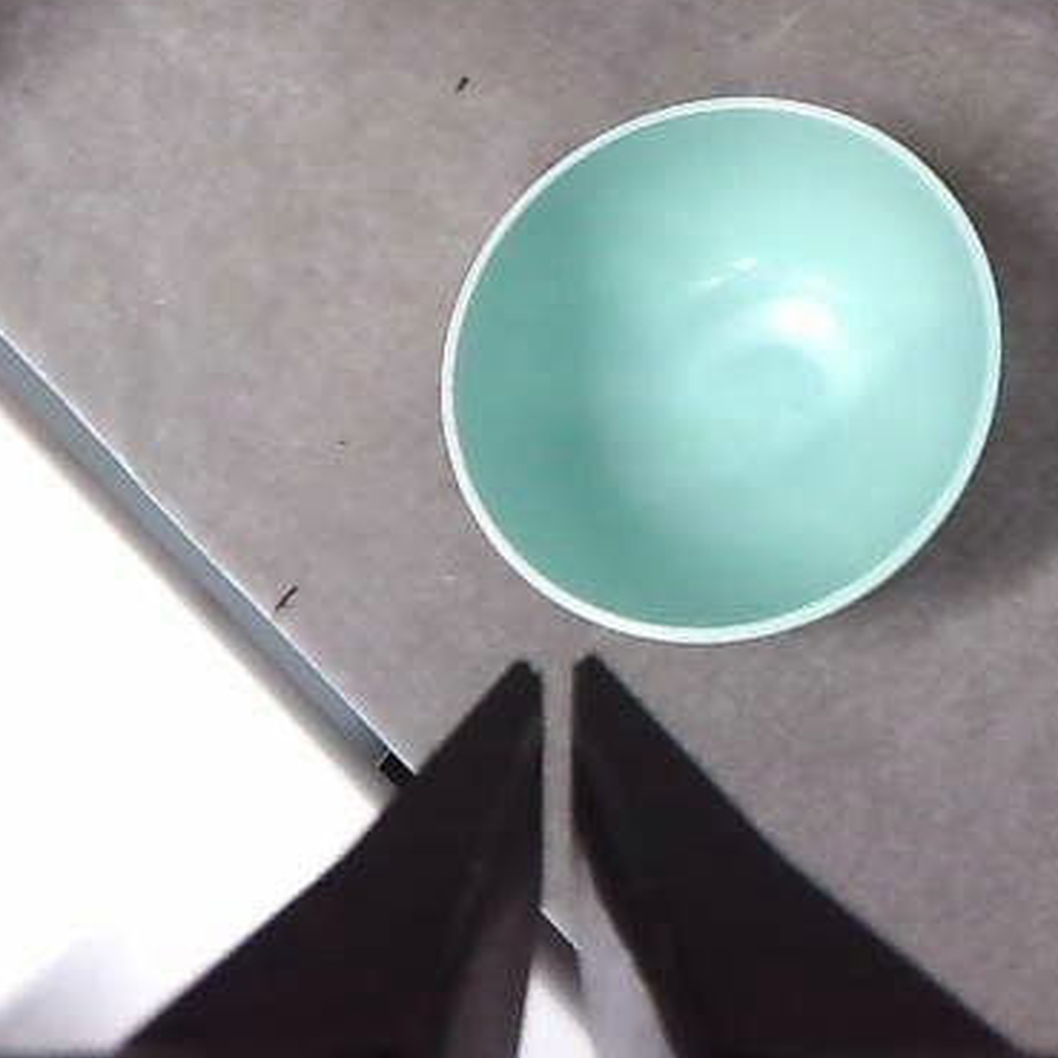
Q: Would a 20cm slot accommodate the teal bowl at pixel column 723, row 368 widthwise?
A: yes
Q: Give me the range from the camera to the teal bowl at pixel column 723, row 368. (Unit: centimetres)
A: approx. 32.4cm
